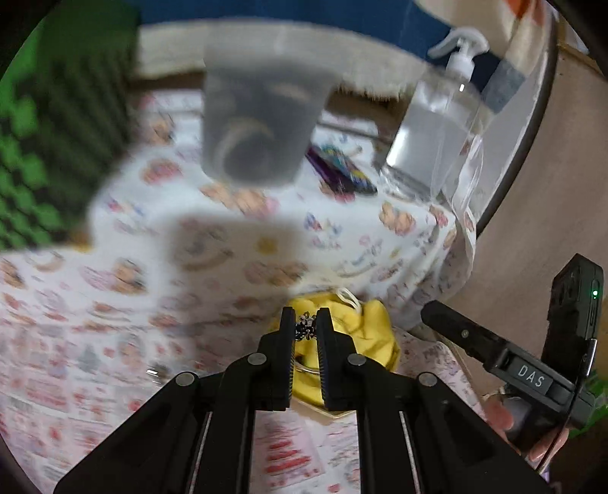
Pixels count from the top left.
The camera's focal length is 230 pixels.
Q1. Is the spot at (272, 374) more in the foreground than the spot at (373, 229)? (yes/no)
A1. Yes.

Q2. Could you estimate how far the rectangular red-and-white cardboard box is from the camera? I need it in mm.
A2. Not found.

Q3. depth from camera for the spot at (384, 231)
I need it in mm.
A3. 187

Q4. Say how far the crumpled yellow cloth at (361, 334) is from the spot at (332, 167). I need it in mm.
A4. 161

Q5. Compute the depth of the flat purple printed packet in camera coordinates. I need it in mm.
A5. 185

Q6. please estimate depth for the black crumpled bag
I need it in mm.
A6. Black crumpled bag not visible.

Q7. Point to the frosted grey translucent plastic cup.
A7. (258, 118)

